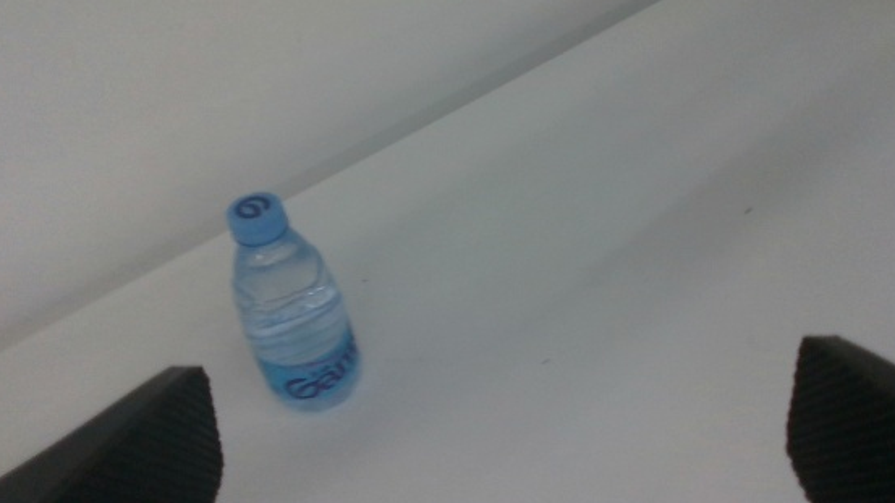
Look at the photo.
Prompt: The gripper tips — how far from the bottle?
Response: 335 mm

